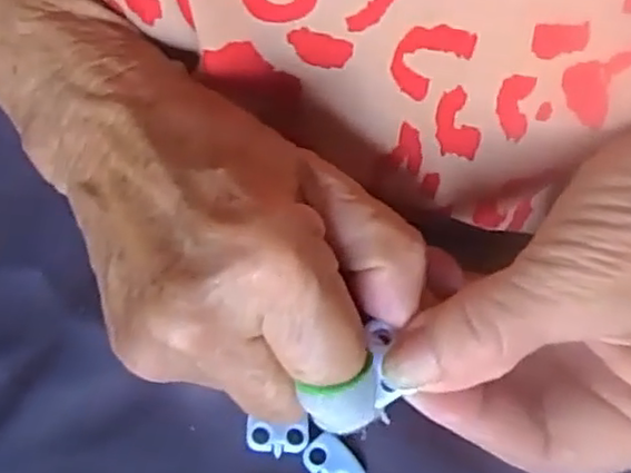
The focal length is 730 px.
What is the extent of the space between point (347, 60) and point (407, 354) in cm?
8.3

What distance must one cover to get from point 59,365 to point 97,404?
0.018 m

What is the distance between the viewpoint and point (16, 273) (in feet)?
0.818

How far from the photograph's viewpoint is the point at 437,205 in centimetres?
22.5

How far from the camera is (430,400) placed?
0.198m

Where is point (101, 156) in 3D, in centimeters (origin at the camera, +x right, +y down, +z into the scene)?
(-5.8, -2.2, 19.4)

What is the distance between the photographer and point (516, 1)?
0.568 ft

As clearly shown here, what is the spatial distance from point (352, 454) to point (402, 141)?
0.307 feet

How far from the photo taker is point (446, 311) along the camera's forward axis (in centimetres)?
18.9

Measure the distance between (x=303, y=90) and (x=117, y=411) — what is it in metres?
0.113

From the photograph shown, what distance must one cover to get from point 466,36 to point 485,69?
0.011 meters

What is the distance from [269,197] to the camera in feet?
0.566

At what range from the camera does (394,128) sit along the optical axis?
8.59 inches

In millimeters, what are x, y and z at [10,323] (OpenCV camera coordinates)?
(-101, 28, 240)

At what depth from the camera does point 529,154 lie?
0.206 metres

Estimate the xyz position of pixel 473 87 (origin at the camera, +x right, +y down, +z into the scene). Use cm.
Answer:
(4.3, -4.1, 19.7)

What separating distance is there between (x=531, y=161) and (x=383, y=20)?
0.058 meters

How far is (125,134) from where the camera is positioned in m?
0.189
